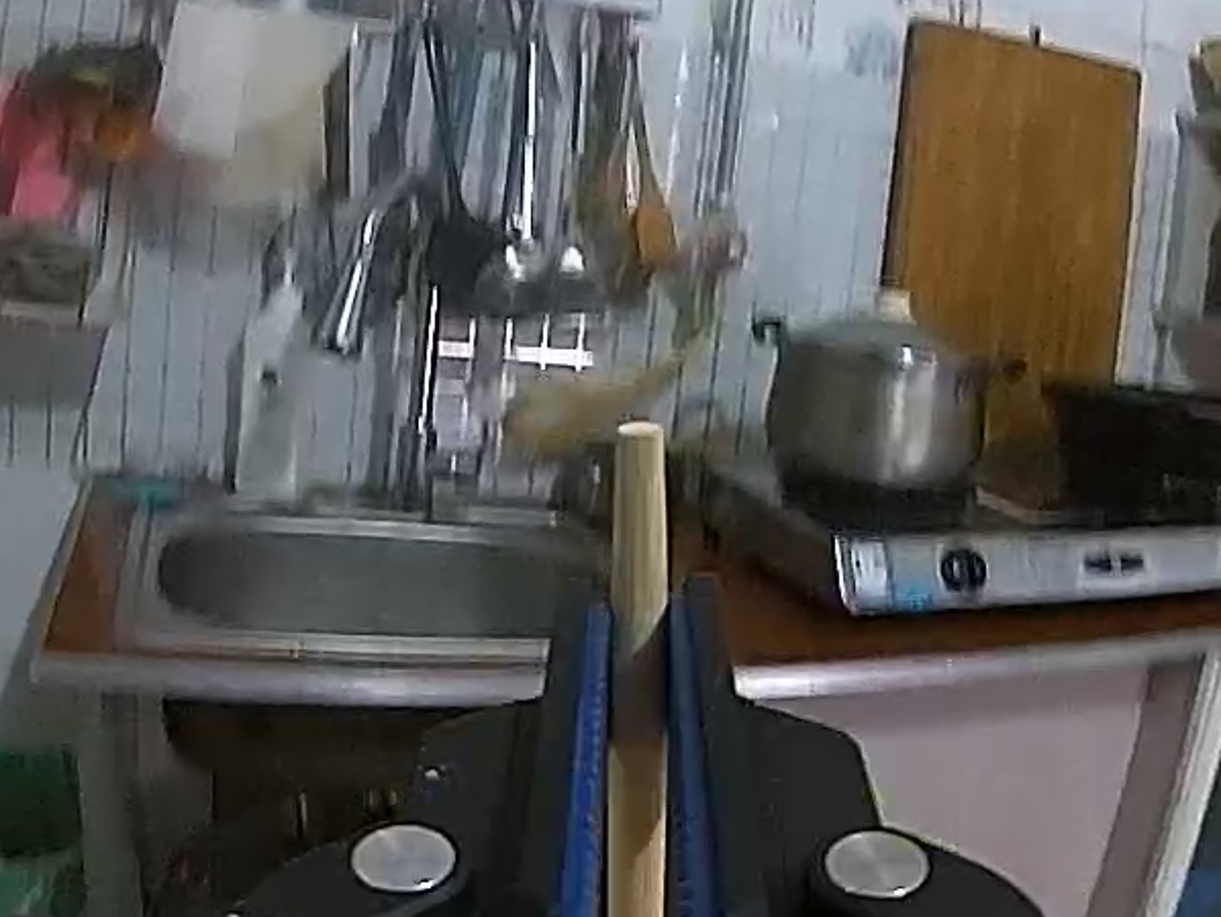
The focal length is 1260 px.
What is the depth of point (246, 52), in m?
1.290
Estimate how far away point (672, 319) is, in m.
1.620
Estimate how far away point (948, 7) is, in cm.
173.7
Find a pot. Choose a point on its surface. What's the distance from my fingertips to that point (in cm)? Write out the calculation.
Where the fingertips would meet: pixel (631, 637), depth ≈ 13.1 cm
Pot: pixel (876, 403), depth ≈ 130.4 cm
Ahead = object depth - fingertip depth = 130.4 - 13.1 = 117.3 cm
Right of the fingertips ≈ 25.5 cm
Down from the fingertips ≈ 6.4 cm
Distance = sqrt(ahead^2 + right^2 + down^2) = sqrt(117.3^2 + 25.5^2 + 6.4^2) = 120.2 cm
